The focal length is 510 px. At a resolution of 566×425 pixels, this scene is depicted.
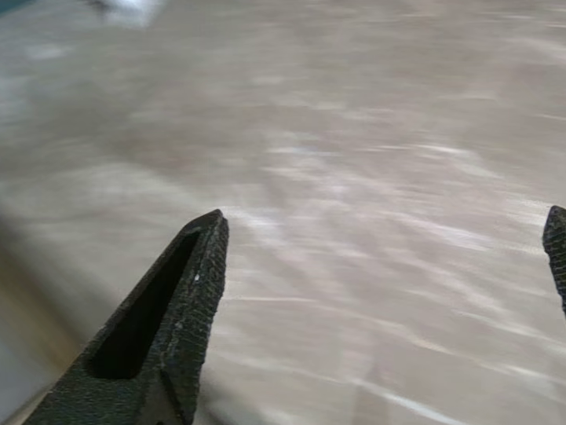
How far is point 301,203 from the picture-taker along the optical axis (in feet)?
1.043

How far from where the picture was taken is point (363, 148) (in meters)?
0.347

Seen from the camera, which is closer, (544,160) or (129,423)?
(129,423)

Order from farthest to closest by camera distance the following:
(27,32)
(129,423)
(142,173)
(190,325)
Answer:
1. (27,32)
2. (142,173)
3. (190,325)
4. (129,423)

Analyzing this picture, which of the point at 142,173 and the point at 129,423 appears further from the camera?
the point at 142,173

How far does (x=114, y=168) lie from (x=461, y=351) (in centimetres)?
26.5

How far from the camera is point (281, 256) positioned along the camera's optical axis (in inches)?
11.37

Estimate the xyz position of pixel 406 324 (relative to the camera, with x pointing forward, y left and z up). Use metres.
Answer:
(0.243, -0.061, -0.055)

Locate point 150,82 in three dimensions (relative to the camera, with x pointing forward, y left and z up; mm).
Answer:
(449, 110, 108)

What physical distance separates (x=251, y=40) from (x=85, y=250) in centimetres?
25.8

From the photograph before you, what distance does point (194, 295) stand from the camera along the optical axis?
9.5cm

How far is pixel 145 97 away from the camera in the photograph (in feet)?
1.423

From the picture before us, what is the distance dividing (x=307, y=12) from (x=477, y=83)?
0.666 ft

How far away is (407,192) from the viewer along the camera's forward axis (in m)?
0.309

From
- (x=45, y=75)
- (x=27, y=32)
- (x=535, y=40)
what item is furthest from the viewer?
(x=27, y=32)

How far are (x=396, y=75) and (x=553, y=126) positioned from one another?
13.0cm

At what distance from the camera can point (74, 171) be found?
14.79 inches

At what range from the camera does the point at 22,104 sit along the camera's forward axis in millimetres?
450

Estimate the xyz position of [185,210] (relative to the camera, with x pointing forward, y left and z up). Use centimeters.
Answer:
(32.9, 6.0, 0.0)

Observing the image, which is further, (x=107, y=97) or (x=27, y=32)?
(x=27, y=32)

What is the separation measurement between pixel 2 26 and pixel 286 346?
0.501 metres

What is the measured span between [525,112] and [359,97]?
124 mm

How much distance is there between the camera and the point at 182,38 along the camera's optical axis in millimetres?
502
